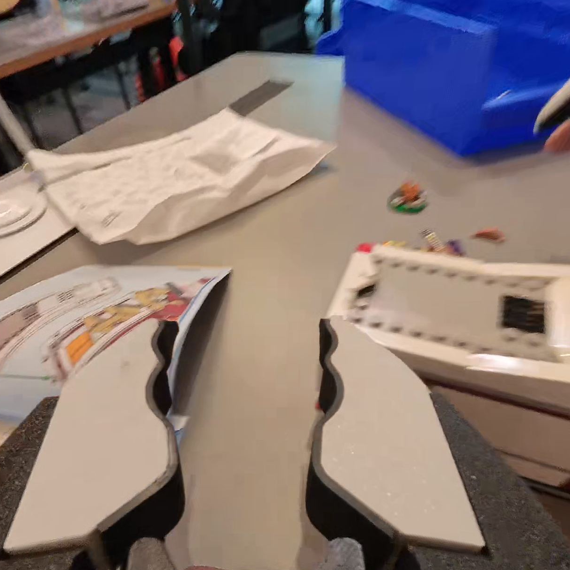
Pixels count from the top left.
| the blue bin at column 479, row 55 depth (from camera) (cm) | 37.2 |
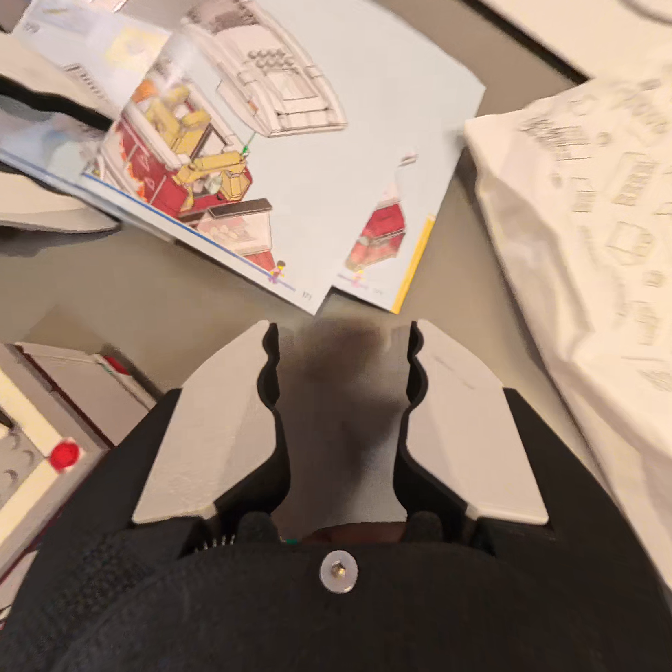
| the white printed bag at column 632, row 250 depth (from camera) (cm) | 14.6 |
